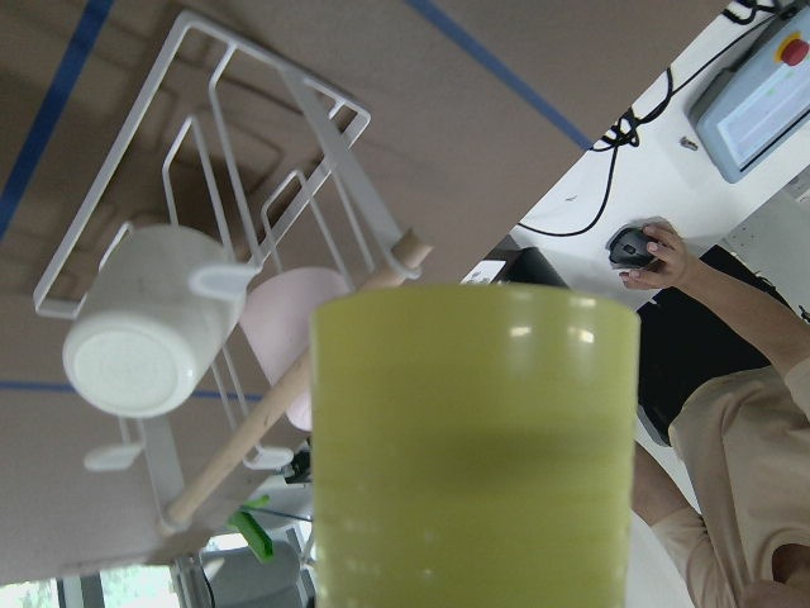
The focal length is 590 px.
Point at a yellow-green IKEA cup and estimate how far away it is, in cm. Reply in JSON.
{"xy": [476, 405], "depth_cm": 10.7}
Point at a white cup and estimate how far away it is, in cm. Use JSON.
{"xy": [144, 338], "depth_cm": 24.7}
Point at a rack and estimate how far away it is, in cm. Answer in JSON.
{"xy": [400, 252], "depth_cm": 25.0}
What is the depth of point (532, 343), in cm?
10.9
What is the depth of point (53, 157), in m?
0.329
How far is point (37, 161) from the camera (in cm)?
32.7
